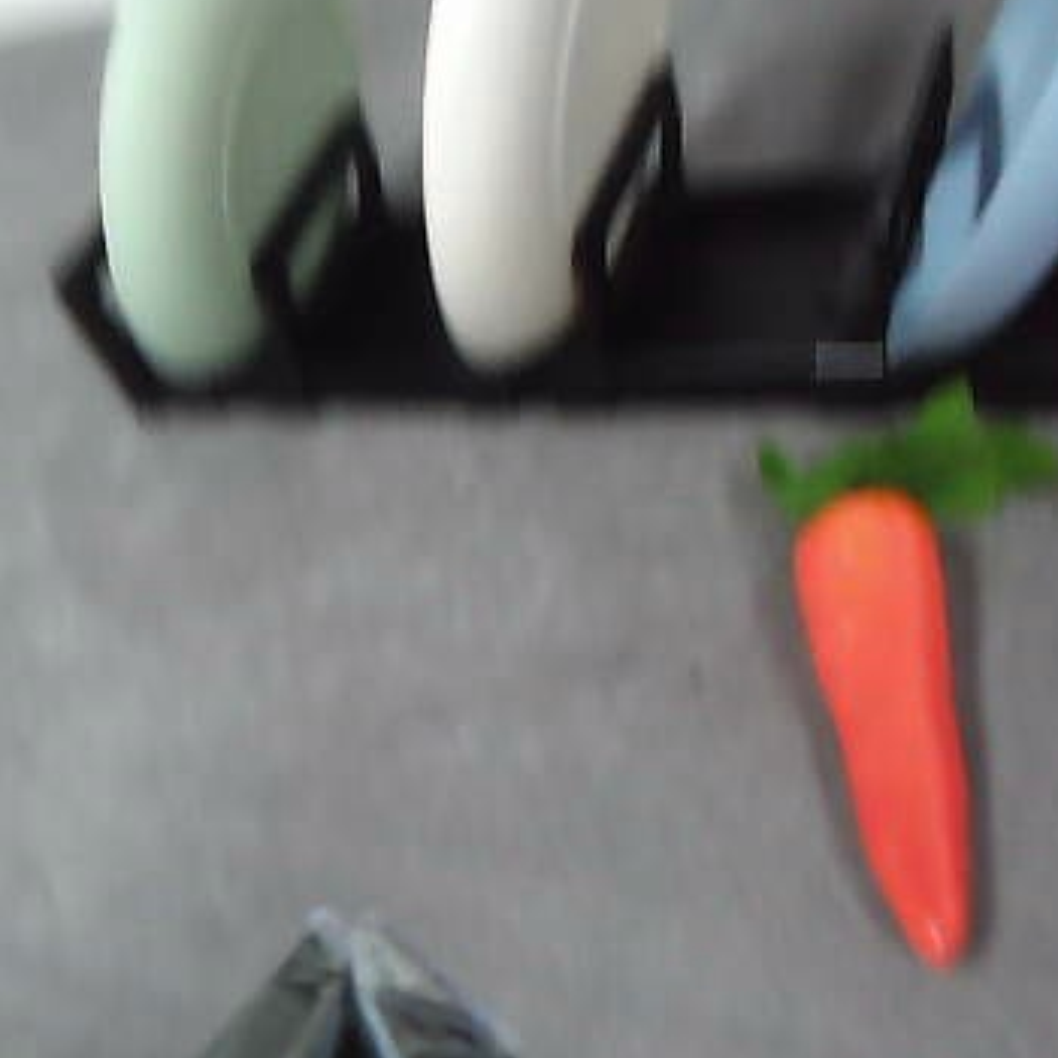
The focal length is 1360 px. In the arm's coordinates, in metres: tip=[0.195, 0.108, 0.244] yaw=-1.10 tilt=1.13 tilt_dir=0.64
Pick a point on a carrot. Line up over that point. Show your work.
Carrot: pixel (875, 609)
Going straight down, the gripper lands: below the image
Gap right in the image ≈ 0.087 m
Gap up in the image ≈ 0.200 m
Image right, in the arm's axes = (cos(yaw), sin(yaw)) = (cos(-1.10), sin(-1.10)) = (0.454, -0.891)
Image up, in the arm's axes = (-sin(yaw), cos(yaw)) = (0.891, 0.454)
Move = gap right × image right + gap up × image up = 0.087 × (0.454, -0.891) + 0.200 × (0.891, 0.454) = (0.218, 0.013) m
Goal = tip + move = (0.195, 0.108) + (0.218, 0.013) = (0.413, 0.121) m
Length of the move = √(0.218² + 0.013²) = 0.218 m
Lined up before the move (within 0.02 m)? 0.218 ≥ 0.02, so no
